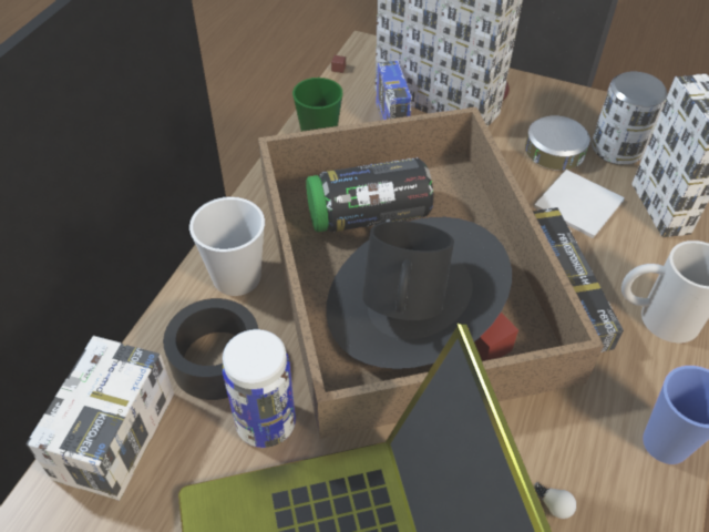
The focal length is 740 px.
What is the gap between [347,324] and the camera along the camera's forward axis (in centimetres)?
85.9

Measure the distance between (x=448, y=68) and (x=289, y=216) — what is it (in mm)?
310

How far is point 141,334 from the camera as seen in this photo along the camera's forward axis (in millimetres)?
860

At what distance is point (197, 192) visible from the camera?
1.621 meters

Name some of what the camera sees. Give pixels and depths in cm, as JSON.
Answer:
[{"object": "jar", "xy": [370, 195], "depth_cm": 91.2}, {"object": "box", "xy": [392, 91], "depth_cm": 103.6}]

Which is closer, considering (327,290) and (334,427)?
(334,427)

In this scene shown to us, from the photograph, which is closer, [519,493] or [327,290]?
[519,493]

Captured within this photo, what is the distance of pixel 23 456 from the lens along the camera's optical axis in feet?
4.310

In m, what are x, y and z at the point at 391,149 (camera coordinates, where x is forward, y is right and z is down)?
(1.025, 0.051, -0.161)

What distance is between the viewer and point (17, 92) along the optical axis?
1035mm

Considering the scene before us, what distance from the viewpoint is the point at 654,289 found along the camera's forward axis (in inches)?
33.38

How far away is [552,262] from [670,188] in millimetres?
216

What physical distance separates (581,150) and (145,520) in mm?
721

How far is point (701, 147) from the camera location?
0.854m

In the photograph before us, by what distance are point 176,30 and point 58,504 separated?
2.995 feet

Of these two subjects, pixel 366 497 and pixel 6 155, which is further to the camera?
pixel 6 155

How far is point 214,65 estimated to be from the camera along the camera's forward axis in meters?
2.479

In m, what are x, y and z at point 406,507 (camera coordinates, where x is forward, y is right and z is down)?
(0.717, 0.050, 0.233)
